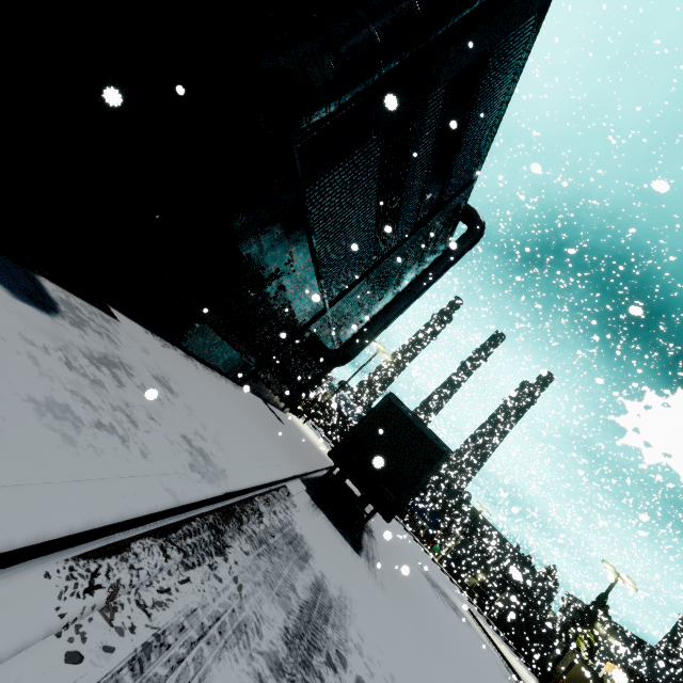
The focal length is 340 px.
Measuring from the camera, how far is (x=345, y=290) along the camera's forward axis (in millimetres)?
15336

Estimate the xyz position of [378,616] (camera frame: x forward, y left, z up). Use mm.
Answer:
(6867, -740, -5526)

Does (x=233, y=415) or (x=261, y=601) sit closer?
(x=261, y=601)

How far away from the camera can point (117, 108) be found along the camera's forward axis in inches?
187

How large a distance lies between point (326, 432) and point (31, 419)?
6524 cm

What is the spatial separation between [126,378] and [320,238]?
7691 mm

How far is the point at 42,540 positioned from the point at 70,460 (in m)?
0.78

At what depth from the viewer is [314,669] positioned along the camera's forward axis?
3582 mm

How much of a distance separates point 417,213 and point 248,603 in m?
15.1

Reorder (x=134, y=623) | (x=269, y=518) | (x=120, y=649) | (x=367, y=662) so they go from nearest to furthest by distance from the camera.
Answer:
(x=120, y=649) < (x=134, y=623) < (x=367, y=662) < (x=269, y=518)

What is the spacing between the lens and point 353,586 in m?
7.02

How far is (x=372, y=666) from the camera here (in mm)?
4867

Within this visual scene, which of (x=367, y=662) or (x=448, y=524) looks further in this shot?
(x=448, y=524)

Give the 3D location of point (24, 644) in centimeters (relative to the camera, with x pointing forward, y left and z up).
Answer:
(163, 152, -144)

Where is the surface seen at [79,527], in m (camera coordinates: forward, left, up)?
(2.09, 1.61, -1.14)

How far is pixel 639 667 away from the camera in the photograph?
5509cm

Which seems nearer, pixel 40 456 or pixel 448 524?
pixel 40 456

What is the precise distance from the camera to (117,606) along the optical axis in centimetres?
226

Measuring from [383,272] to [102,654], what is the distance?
1682cm

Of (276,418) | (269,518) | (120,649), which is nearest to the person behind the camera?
(120,649)

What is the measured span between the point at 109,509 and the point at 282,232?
8.03 metres

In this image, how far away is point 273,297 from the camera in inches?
448

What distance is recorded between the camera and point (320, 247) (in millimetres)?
11258
